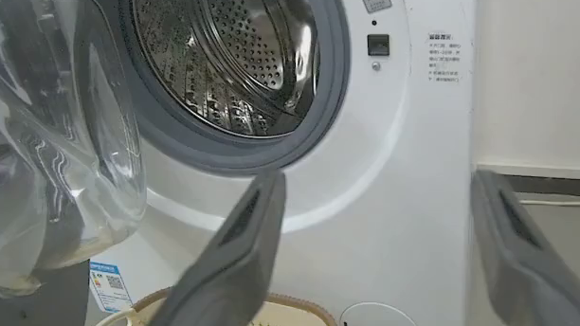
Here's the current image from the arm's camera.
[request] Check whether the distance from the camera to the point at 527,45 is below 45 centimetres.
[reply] No.
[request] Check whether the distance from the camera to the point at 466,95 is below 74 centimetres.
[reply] Yes.
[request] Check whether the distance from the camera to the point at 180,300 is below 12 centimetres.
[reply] Yes.
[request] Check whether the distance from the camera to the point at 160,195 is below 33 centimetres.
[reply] No.
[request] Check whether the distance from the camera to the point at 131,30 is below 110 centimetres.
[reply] Yes.
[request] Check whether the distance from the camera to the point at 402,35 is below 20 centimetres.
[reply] No.
